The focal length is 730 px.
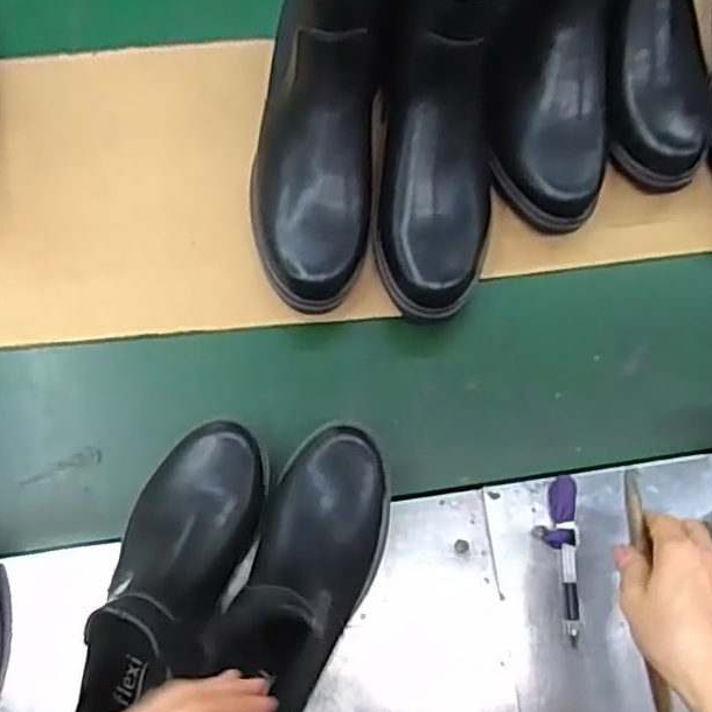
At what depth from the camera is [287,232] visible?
622 millimetres

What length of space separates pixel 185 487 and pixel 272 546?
0.080 m

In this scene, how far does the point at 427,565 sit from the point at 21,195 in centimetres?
46.2

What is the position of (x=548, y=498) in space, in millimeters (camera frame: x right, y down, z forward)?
(153, 119, 576)

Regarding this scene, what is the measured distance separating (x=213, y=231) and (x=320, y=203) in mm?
101

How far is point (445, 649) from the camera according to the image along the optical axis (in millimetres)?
537

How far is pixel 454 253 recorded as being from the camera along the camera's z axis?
0.626 meters

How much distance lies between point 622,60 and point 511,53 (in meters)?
0.093

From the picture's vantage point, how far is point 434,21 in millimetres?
585

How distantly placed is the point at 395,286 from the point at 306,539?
0.764 feet

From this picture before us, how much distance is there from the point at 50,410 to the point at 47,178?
0.202m

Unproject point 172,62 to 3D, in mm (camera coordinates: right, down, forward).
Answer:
(-157, -234, 691)

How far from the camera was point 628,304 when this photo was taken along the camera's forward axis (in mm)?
669

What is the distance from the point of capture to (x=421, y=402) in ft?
2.060

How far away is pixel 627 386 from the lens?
2.101 ft

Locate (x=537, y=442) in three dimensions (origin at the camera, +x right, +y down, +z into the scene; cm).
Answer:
(15.1, 7.9, 61.3)

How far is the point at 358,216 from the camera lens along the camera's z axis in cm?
61.8

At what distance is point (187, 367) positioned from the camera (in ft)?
2.023
